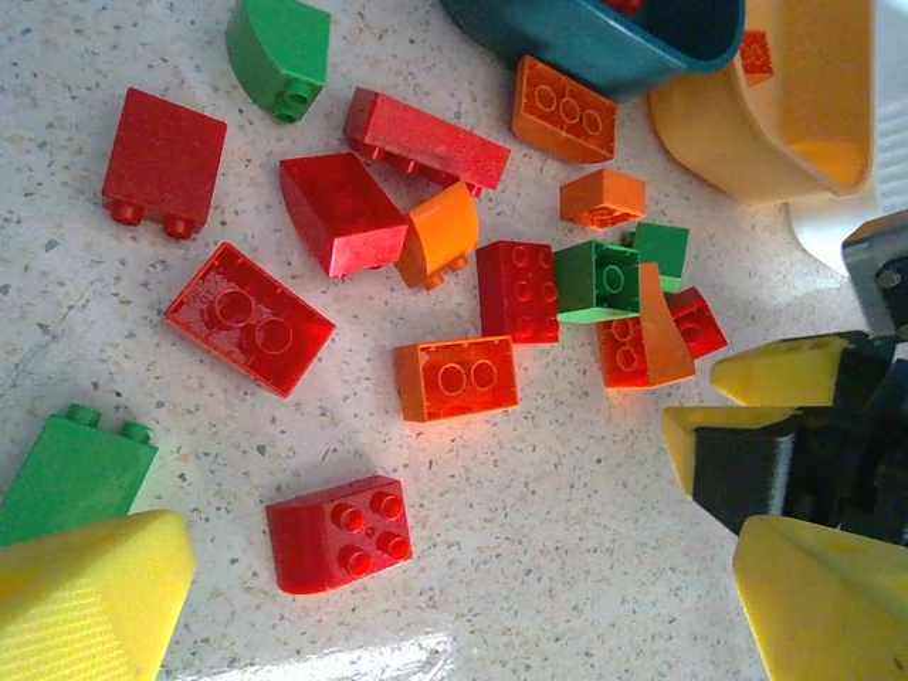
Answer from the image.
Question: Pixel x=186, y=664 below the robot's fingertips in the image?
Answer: Yes.

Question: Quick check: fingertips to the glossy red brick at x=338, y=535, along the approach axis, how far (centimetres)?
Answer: About 7.6 centimetres.

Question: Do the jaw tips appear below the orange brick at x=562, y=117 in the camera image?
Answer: Yes.

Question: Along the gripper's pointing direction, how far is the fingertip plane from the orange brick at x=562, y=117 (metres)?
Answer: Around 0.229 metres forward.

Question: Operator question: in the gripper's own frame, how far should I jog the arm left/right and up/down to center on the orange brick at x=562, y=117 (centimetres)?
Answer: To center the orange brick at x=562, y=117 on the tool axis, the gripper moves 4.9 centimetres to the right and 4.7 centimetres up.

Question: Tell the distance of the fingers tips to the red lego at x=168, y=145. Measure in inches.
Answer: About 6.5 inches straight-line.

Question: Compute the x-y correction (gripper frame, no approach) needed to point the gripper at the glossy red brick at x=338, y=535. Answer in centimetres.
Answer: Shift 4.4 centimetres to the left and 8.0 centimetres down.

